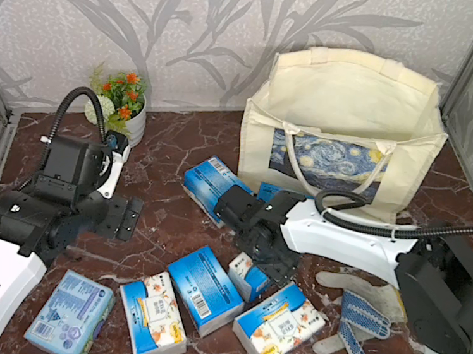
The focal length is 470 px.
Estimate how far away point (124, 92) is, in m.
1.048
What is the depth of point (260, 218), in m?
0.665
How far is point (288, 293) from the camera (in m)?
0.846
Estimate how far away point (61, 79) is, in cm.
119.7
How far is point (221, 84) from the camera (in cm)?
121.5
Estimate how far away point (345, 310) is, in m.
0.876
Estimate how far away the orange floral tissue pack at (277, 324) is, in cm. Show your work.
Real size ≈ 13.6 cm
Endpoints: (246, 347), (308, 301)
Size in pixels = √((308 − 246)² + (347 − 301)²) = 77 px
Distance = focal length × real size / size in pixels = 470 × 13.6 / 77 = 83.0 cm
